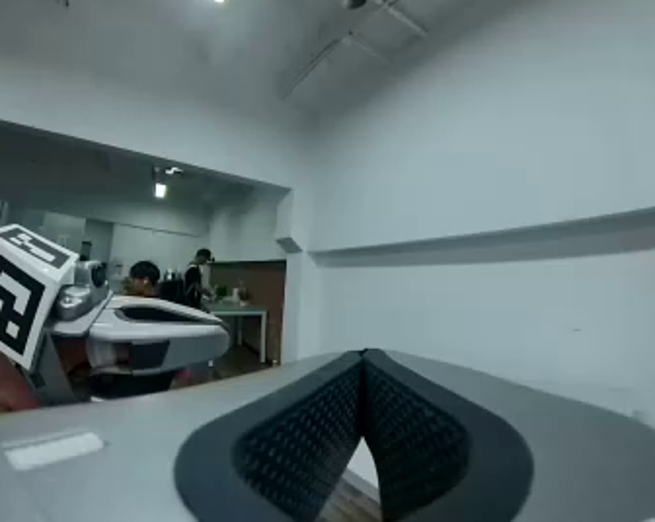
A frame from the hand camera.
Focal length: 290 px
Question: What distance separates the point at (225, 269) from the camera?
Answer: 6.16 m

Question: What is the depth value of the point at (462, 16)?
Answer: 1.46 m

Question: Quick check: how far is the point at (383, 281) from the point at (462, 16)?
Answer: 2.10 m

